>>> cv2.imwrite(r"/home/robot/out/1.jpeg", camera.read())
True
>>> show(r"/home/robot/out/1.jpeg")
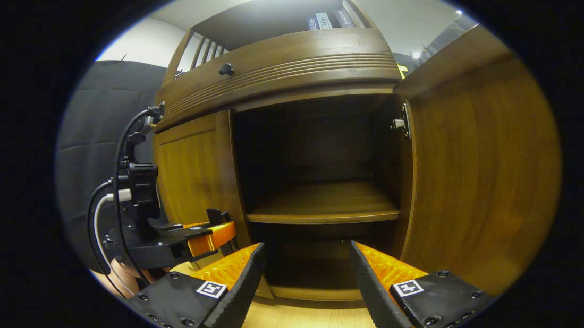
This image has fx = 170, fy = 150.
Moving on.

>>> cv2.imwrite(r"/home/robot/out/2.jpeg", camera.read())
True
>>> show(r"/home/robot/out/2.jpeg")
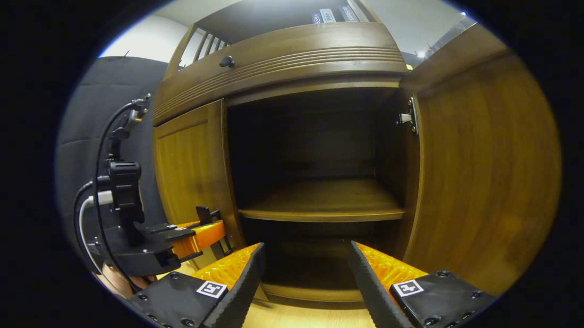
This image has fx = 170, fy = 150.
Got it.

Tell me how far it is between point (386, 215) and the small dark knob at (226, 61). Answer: 0.375 meters.
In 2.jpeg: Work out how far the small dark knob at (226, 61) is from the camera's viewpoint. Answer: 0.219 meters.
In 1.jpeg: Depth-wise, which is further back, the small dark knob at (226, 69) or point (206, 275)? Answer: The small dark knob at (226, 69).
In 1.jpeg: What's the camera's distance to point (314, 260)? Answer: 0.482 meters.
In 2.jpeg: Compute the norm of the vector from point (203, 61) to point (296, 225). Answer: 0.669 meters.
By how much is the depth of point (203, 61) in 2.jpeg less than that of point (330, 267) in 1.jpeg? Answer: 0.176 meters.
